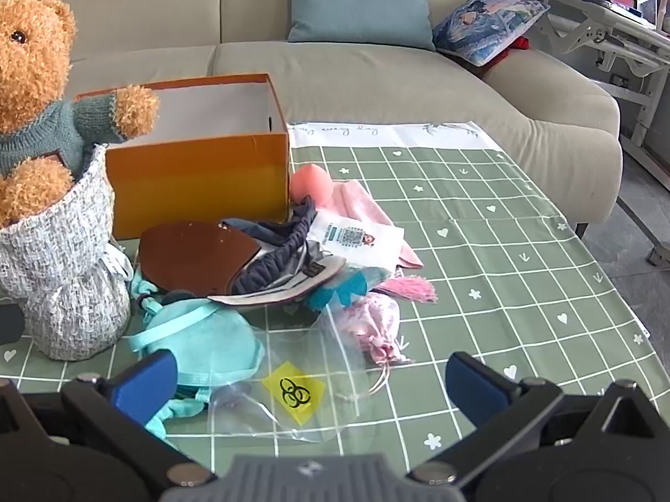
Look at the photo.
Swinging the camera right or left would put the orange box at 212,160 farther from the centre of view. Which is it?

right

If the camera were level and pointing due south, would the bear be toward the east or west?

east

